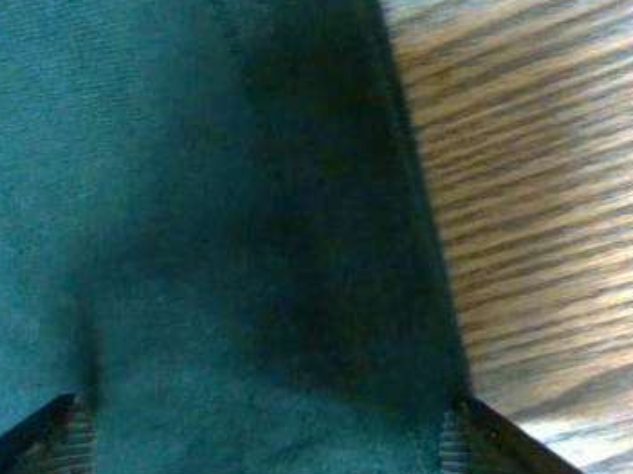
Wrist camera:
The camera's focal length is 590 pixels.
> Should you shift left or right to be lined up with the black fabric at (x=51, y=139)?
left
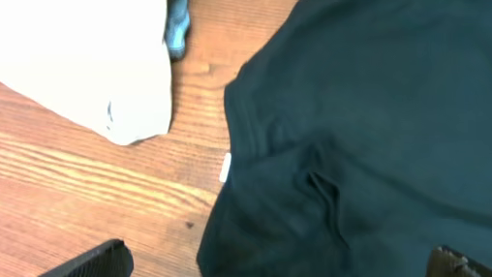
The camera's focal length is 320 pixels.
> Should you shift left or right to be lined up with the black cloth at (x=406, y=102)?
right
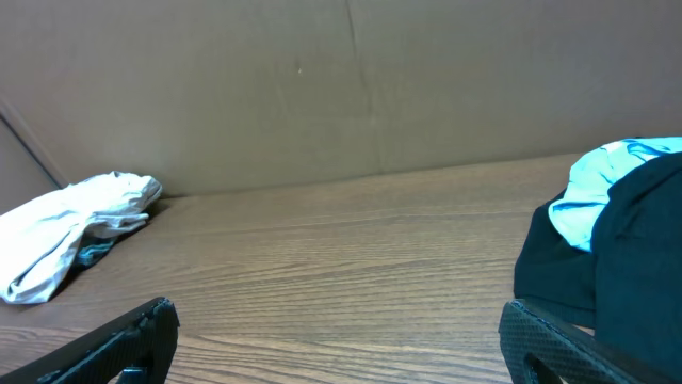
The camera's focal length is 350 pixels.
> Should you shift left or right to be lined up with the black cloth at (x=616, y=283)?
right
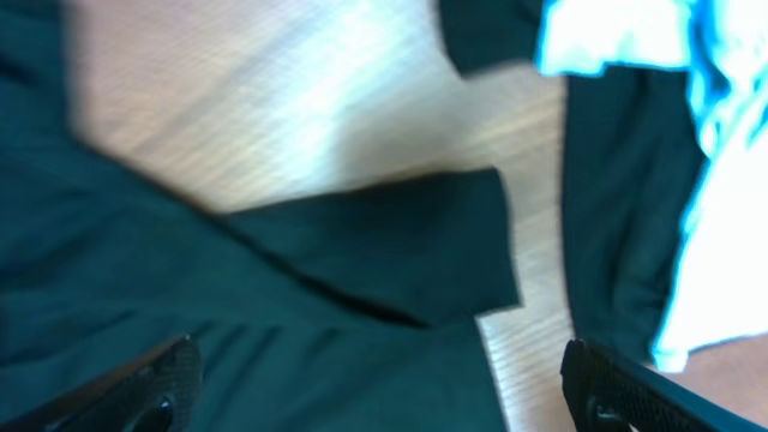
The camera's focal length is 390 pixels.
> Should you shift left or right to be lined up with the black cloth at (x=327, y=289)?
left
